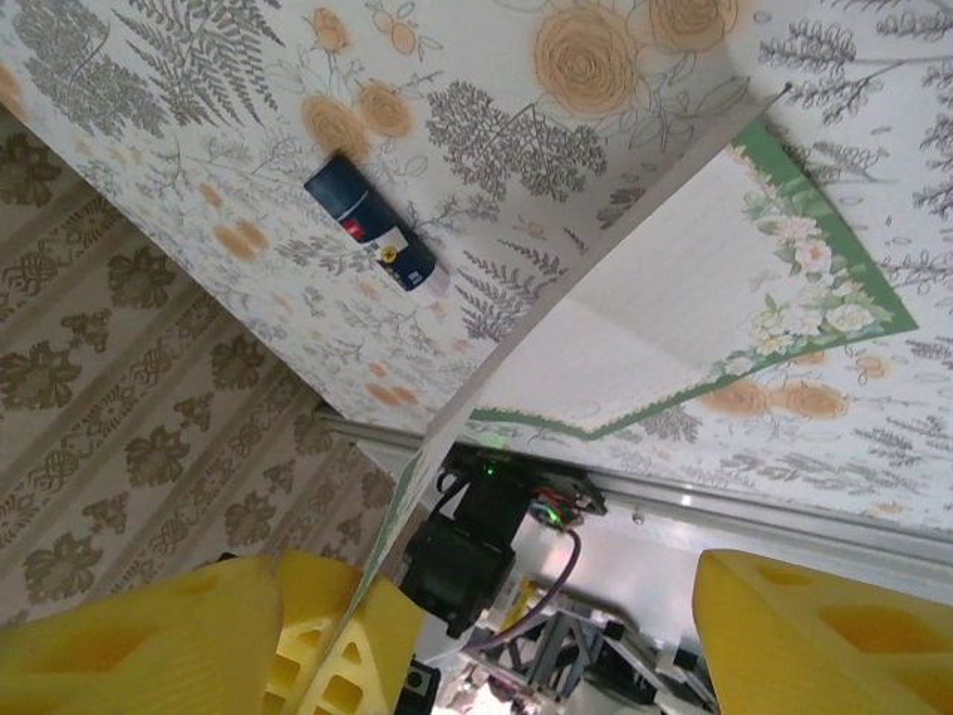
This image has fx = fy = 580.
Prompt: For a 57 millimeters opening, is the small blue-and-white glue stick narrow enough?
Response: yep

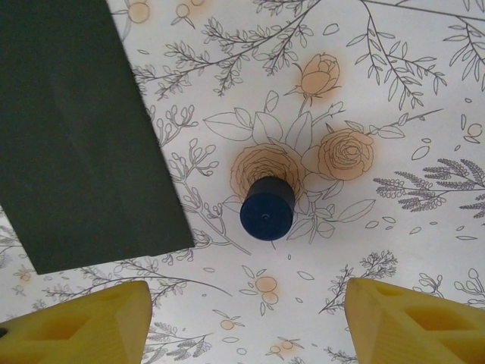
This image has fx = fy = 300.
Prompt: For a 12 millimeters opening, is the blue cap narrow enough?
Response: nope

